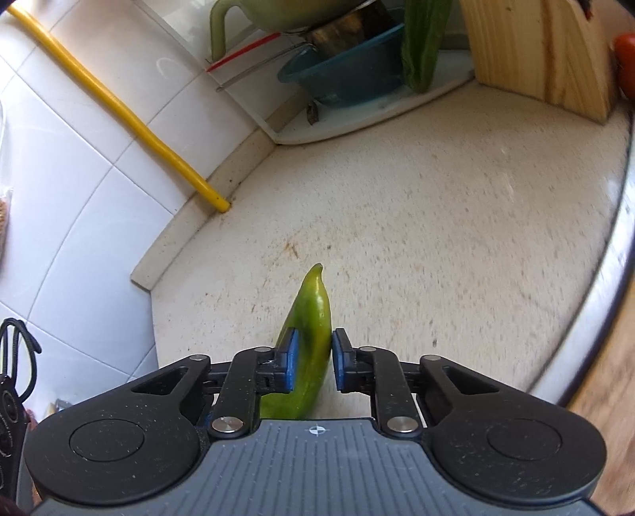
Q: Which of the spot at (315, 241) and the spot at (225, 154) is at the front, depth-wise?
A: spot at (315, 241)
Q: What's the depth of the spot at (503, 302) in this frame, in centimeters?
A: 13.9
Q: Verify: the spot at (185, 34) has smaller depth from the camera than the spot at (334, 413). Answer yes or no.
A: No
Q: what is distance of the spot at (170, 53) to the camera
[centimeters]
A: 29.3
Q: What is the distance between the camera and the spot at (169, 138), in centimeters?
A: 35.5
